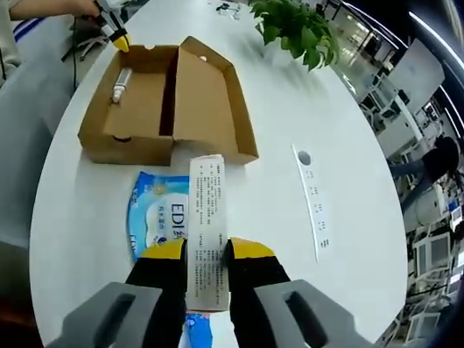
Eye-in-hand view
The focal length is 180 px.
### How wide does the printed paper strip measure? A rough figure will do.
Roughly 1 inch.

